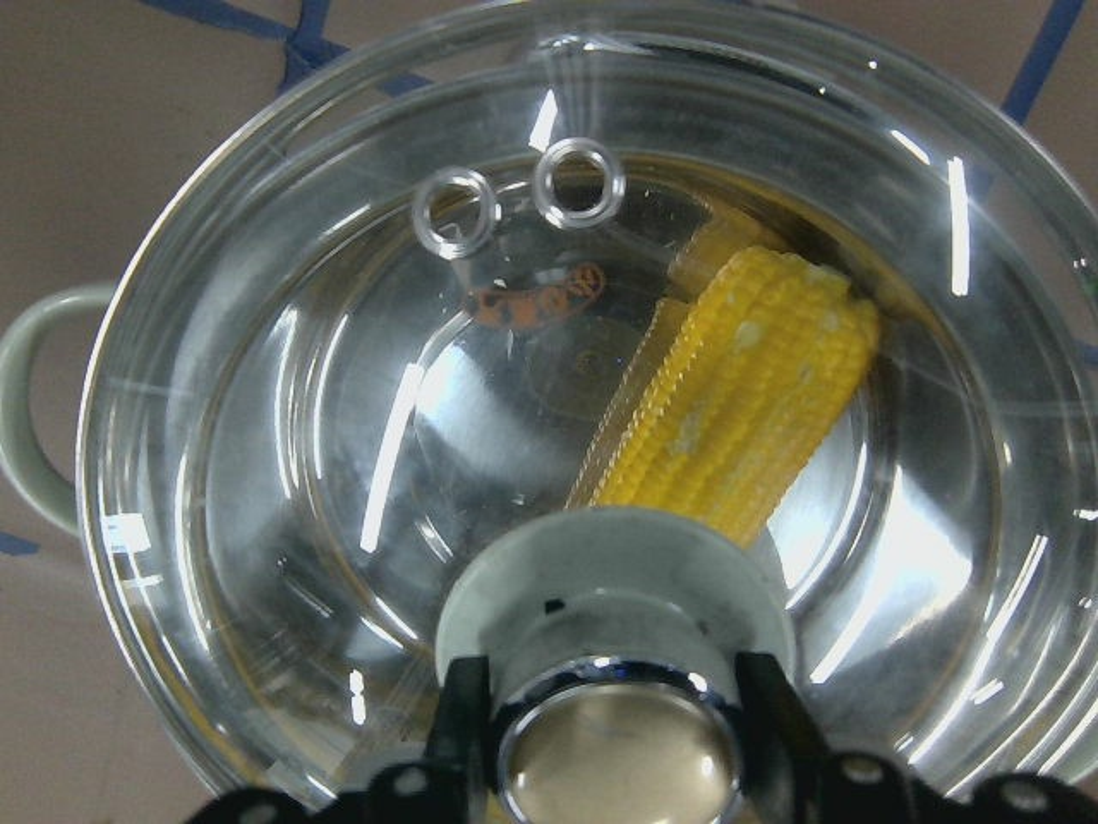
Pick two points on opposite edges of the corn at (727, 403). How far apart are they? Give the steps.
Actual span ≈ 5.1 cm
Endpoints: (660, 362), (811, 454)
Apparent span = √((811 − 660)² + (454 − 362)²) = 177 px
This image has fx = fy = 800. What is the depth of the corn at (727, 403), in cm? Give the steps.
Distance = focal length × actual span / apparent span = 800 × 5.1 / 177 = 23.1 cm
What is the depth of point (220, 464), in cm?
21.4
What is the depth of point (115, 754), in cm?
38.1
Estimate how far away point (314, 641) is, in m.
0.25
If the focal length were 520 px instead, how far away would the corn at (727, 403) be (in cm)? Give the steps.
Distance = focal length × actual span / apparent span = 520 × 5.1 / 177 = 15.0 cm
